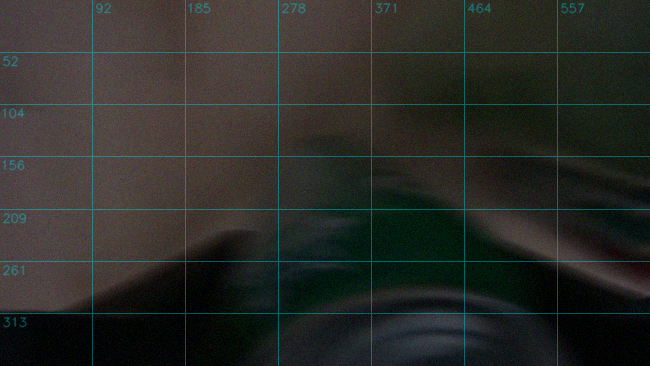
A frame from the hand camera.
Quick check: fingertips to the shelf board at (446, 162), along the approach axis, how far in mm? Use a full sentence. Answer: Counting only the direction the gripper points, the shelf board at (446, 162) is ahead of the jaw tips by 68mm.
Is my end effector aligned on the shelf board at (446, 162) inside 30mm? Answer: no
